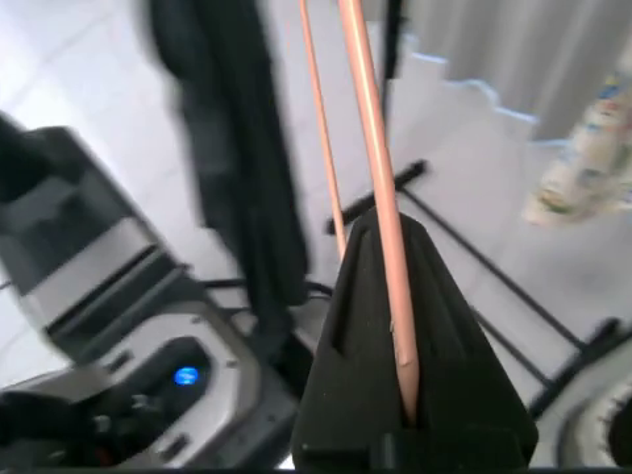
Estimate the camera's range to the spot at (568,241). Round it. around 1.2 meters
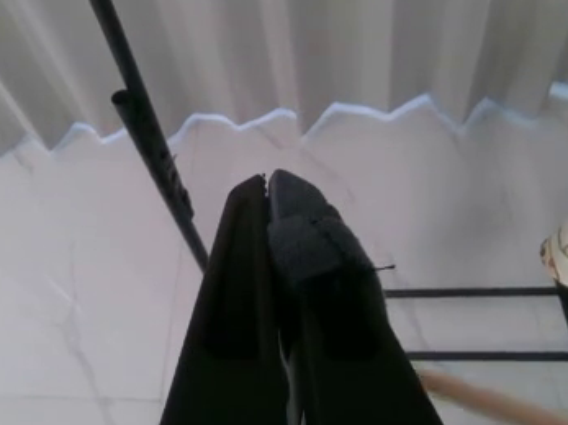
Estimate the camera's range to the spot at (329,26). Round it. around 1.3 meters
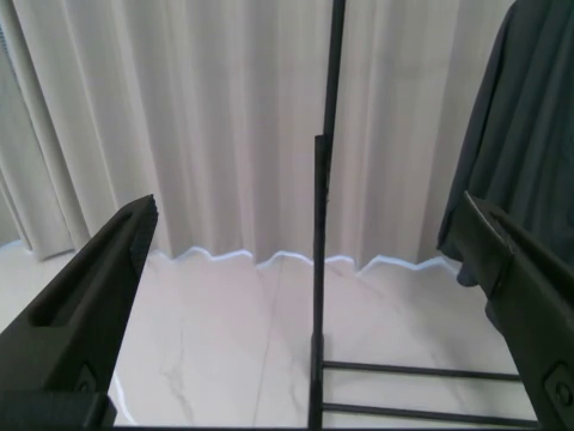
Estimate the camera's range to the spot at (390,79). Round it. around 1.3 meters
